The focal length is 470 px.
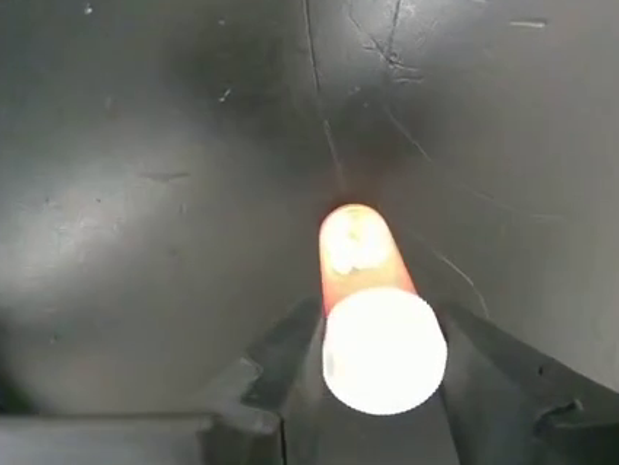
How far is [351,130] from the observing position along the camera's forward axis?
160 mm

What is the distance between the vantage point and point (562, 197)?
0.578 feet

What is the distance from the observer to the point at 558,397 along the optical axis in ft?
0.195

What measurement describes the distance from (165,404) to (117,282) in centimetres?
6.4

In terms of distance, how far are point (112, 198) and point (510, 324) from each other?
0.166 meters

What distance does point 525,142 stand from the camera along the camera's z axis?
0.166 metres

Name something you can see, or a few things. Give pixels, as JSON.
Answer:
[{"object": "medicine bottle", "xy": [357, 254]}]

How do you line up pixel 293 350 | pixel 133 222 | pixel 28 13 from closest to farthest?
pixel 293 350 → pixel 28 13 → pixel 133 222

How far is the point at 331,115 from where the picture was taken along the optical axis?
0.515ft

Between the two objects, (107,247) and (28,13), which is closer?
(28,13)

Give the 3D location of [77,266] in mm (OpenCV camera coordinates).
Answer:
(-83, 12, 175)

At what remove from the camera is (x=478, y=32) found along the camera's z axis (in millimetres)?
148

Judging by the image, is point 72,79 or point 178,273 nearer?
point 72,79

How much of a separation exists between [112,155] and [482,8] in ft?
0.418

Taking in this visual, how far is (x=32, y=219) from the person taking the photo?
0.543 ft

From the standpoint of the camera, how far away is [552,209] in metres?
0.178

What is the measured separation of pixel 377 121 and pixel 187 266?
0.087 meters

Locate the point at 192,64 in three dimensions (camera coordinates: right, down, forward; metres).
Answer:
(-0.036, -0.051, 0.147)
